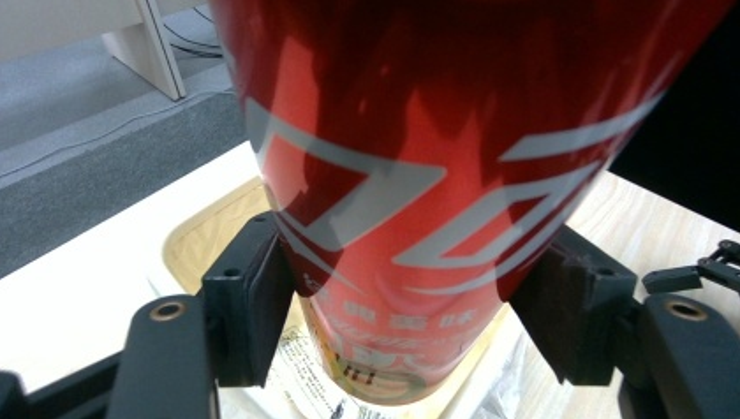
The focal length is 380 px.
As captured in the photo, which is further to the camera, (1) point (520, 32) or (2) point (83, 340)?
(2) point (83, 340)

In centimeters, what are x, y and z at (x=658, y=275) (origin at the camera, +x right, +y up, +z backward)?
(25.1, -5.8, -33.1)

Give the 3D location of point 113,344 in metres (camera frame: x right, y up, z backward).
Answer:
(-0.195, -0.103, -0.289)

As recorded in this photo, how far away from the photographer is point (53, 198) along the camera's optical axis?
116.5 cm

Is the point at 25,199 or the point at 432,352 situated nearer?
the point at 432,352

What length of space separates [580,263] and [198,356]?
68 millimetres

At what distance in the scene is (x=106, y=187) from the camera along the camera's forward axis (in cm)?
120.5

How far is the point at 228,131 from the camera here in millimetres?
1421

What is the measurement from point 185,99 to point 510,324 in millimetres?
1660

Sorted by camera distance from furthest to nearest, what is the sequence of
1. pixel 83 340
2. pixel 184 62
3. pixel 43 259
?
pixel 184 62 → pixel 43 259 → pixel 83 340

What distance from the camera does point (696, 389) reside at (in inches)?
1.86

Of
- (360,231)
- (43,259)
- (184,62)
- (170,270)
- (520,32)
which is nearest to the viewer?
(520,32)

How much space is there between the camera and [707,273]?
0.316 meters

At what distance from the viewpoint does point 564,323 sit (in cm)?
7.6

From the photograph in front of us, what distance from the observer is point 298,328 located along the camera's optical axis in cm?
30.1

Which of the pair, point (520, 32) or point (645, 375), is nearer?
point (520, 32)

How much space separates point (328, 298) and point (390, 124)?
44 millimetres

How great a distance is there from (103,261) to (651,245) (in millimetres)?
524

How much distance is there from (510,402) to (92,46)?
2236mm

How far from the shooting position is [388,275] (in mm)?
61

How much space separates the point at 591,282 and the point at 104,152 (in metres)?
1.581

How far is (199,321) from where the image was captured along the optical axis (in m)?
0.062

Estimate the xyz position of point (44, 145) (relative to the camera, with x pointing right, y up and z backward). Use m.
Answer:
(-1.127, 0.223, -1.315)
